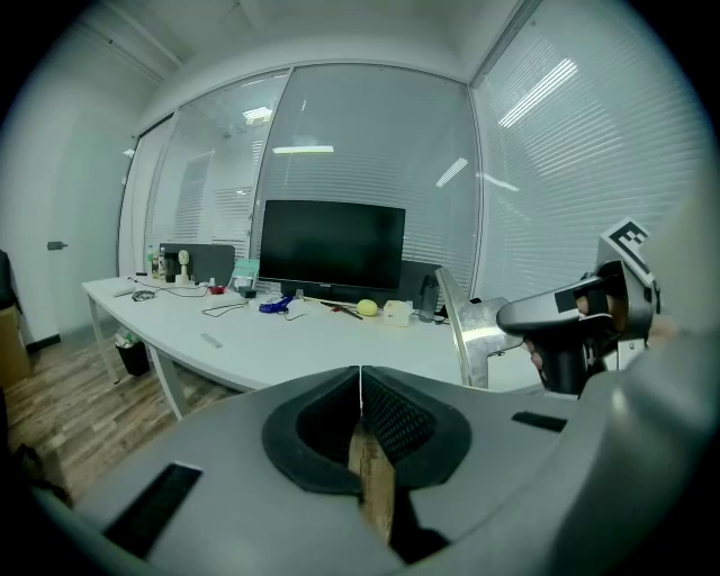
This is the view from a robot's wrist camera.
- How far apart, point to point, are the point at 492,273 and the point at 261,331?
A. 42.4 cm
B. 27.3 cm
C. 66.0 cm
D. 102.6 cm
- D
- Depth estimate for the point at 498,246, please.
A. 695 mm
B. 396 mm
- A
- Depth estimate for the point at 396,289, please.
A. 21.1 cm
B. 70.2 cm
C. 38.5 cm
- B
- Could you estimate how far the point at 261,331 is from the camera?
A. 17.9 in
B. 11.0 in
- A
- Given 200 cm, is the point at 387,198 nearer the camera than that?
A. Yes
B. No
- A
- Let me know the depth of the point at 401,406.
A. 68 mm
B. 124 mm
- A
